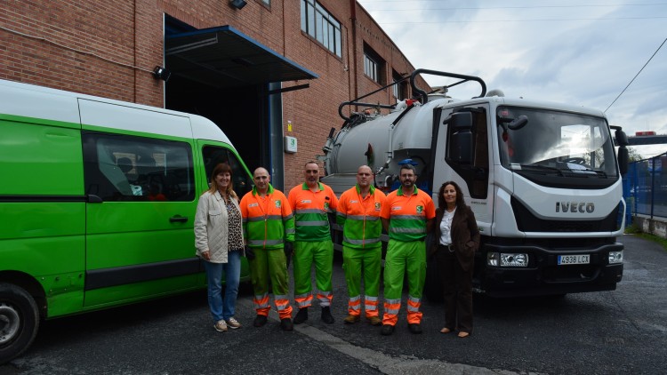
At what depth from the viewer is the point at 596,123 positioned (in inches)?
228

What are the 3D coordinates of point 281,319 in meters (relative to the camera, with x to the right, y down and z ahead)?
(-0.53, 1.35, 4.93)

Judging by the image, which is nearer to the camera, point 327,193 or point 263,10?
point 327,193

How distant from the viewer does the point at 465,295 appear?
473 cm

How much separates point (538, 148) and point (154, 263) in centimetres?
430

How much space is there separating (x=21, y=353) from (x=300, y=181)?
10.4 meters

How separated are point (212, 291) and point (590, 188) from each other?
420 centimetres

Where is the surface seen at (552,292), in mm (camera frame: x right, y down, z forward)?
(2370, 1139, 5195)

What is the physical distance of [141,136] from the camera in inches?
197

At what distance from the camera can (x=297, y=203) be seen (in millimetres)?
5090

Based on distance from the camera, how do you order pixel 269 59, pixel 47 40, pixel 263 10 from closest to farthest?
pixel 47 40, pixel 269 59, pixel 263 10

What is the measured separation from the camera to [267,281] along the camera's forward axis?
503 centimetres

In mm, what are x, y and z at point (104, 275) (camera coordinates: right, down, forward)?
(-2157, 825, 4527)

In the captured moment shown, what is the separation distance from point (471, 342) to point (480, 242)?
1207 millimetres

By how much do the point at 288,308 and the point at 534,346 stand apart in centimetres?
239

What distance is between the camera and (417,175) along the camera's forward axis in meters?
6.67

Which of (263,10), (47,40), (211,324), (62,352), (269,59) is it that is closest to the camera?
(62,352)

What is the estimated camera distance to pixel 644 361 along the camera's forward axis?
4070mm

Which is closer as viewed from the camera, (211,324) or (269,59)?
(211,324)

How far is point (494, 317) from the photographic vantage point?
5406mm

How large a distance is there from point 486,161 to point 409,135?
1727 millimetres

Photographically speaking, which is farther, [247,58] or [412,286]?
[247,58]

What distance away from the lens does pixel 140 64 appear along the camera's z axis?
328 inches
